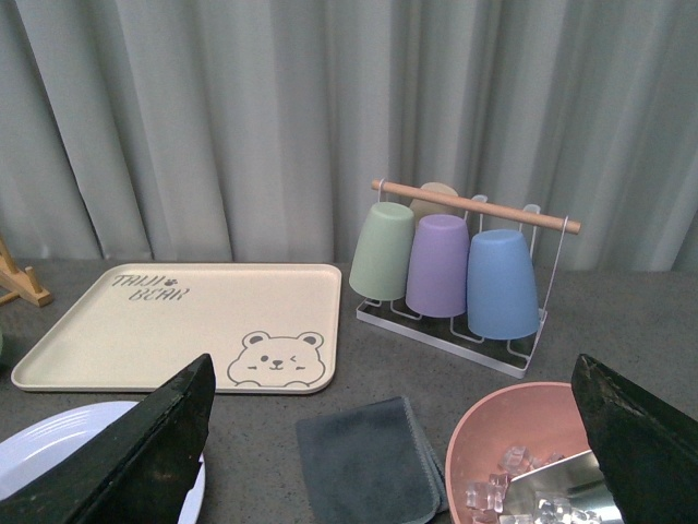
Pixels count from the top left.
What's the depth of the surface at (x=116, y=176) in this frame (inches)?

26.4 inches.

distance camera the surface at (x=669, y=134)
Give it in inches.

I'd say 24.8 inches.

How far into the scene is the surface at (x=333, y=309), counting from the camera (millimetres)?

Maybe 621 millimetres.

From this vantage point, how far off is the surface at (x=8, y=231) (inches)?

Close to 29.3 inches.

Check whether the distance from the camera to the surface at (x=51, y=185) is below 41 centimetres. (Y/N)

N

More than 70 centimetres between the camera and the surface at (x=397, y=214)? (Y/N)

N

